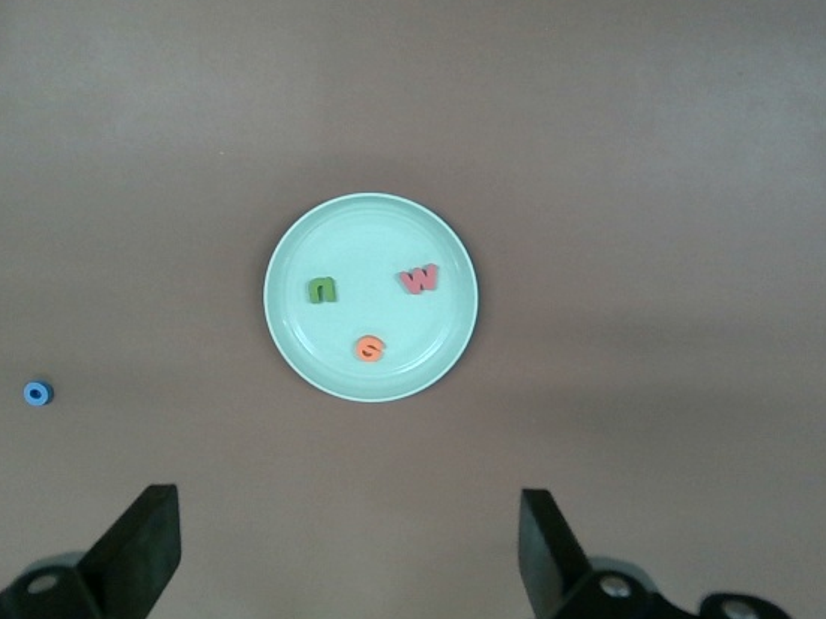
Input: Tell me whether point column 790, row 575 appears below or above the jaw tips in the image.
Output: Below
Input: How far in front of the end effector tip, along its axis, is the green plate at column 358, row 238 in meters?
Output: 0.391 metres
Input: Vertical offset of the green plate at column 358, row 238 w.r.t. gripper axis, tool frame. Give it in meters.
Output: Up: 0.064 metres
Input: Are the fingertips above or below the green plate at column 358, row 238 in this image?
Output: Below
